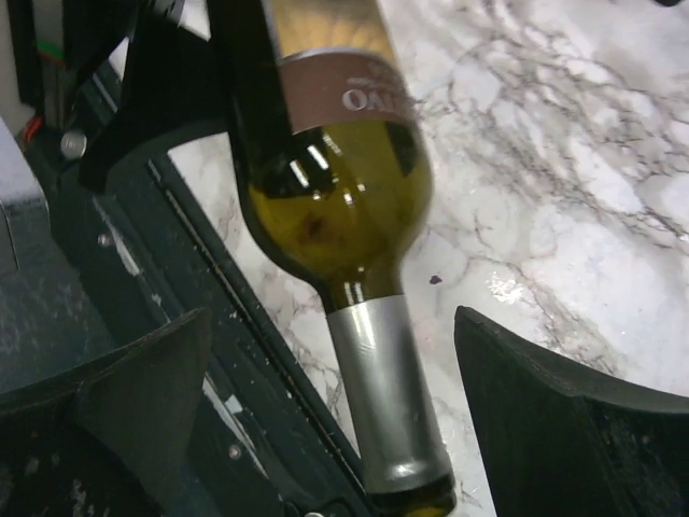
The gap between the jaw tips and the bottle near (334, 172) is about 51 mm.
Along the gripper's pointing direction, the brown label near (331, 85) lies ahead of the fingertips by 45 mm.
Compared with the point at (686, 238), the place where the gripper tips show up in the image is lower.
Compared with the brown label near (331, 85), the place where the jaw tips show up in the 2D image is lower.
